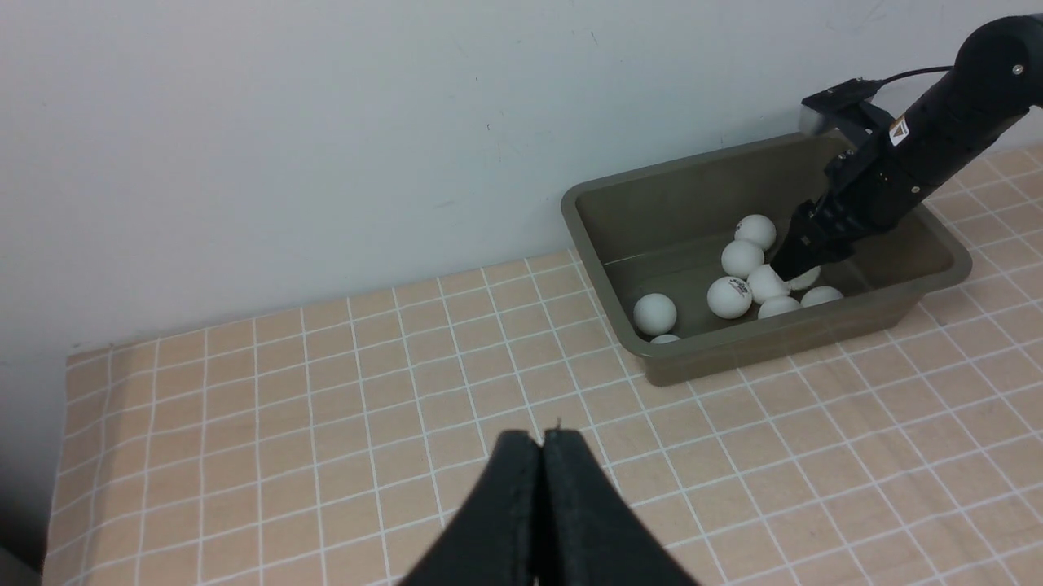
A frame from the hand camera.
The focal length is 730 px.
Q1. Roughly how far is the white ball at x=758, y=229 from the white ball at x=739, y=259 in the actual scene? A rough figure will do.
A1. 5 cm

